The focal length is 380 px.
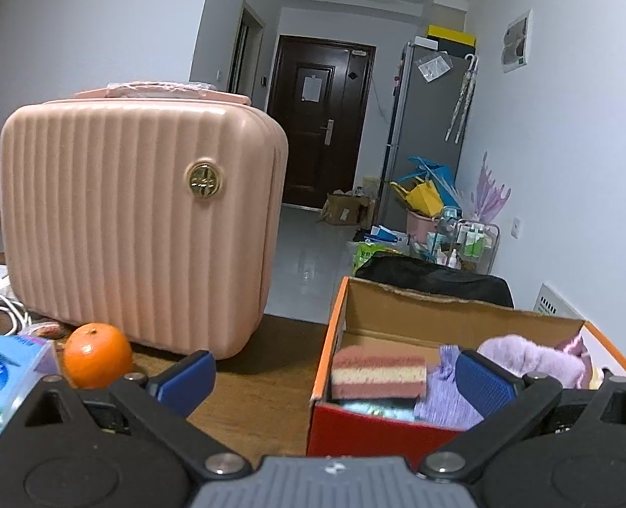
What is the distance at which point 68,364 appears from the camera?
0.253 meters

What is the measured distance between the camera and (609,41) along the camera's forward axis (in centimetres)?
85.3

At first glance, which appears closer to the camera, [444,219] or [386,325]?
[386,325]

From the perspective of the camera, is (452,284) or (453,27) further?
(453,27)

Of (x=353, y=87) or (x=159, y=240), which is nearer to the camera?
(x=159, y=240)

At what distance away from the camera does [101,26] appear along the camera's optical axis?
213.1cm

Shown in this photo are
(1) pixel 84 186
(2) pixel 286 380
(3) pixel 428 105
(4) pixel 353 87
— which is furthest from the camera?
(4) pixel 353 87

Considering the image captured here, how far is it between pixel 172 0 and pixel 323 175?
288.1 centimetres

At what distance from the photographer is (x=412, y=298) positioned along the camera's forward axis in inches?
16.63

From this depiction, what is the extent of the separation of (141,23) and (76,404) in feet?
9.535

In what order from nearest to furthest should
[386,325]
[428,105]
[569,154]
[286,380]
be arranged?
[286,380] < [386,325] < [569,154] < [428,105]

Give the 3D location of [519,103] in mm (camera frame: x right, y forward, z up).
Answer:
(1082, 1669, 811)

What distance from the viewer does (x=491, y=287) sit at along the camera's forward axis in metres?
1.025

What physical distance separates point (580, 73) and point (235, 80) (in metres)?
3.050

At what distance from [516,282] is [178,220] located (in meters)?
1.606

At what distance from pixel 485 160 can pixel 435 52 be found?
1.009 m

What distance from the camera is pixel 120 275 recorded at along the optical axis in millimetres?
309

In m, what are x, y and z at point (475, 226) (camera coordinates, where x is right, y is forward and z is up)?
(0.831, 1.811, 0.147)

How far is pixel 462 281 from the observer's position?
1057 millimetres

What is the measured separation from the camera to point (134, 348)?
344mm

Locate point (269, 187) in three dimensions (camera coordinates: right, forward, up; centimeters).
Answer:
(-3.7, 31.7, 5.7)

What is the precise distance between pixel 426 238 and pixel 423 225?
0.336 ft

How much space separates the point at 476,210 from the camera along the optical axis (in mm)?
2157
